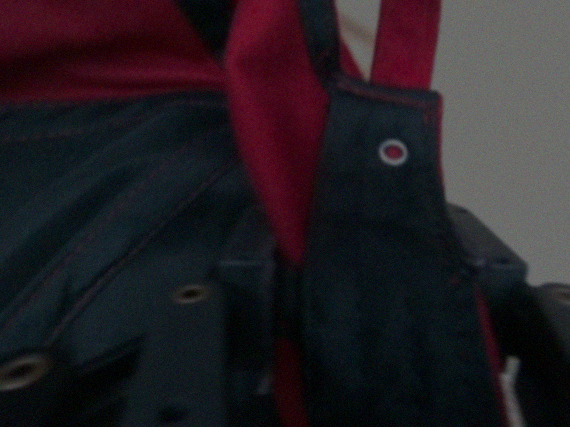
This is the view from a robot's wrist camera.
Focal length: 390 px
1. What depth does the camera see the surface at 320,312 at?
approximately 74 millimetres
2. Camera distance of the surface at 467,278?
approximately 71 millimetres
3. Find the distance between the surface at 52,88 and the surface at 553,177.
approximately 197 millimetres
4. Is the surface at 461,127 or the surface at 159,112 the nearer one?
the surface at 461,127
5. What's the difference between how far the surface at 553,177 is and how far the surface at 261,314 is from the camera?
approximately 50 millimetres
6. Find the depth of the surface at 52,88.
approximately 167 millimetres
